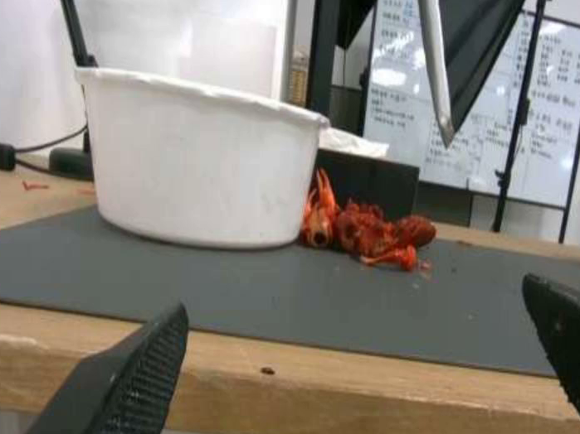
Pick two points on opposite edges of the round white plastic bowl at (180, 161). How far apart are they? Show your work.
Physical span ≈ 18.3 cm
Opposite edges: (91, 145), (309, 185)
Span in pixels = √((309 - 91)² + (185 - 145)²) = 222 px
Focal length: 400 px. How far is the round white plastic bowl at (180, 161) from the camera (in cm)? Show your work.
Depth = focal length · physical span / span in pixels = 400 · 18.3 / 222 = 33.0 cm
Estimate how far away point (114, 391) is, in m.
0.08
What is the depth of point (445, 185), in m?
2.69
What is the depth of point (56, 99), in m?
0.78
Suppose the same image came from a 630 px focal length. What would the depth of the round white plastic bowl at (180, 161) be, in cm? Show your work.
Depth = focal length · physical span / span in pixels = 630 · 18.3 / 222 = 51.9 cm
